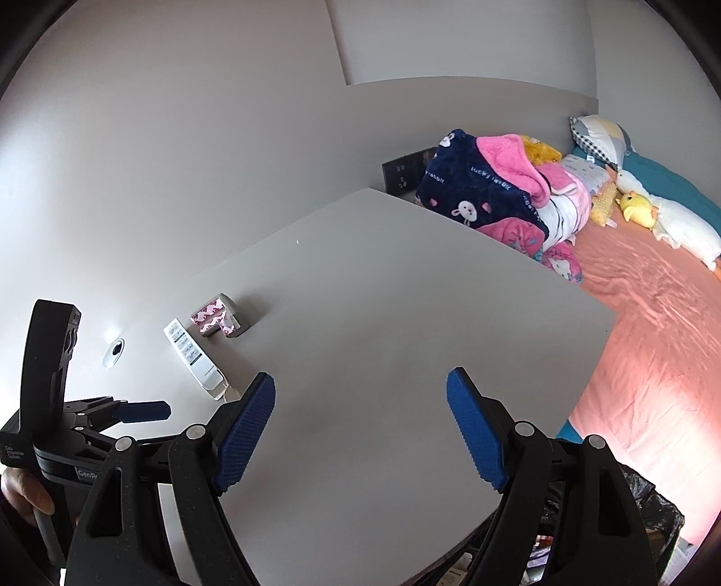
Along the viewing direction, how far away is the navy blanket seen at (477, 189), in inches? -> 18 in.
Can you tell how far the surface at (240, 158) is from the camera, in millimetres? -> 365 mm.
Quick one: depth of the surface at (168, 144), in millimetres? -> 281 mm.
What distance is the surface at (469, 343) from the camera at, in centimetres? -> 25 cm.
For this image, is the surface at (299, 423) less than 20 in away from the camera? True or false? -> True.
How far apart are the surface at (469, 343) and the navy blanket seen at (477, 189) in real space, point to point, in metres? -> 0.35 m.
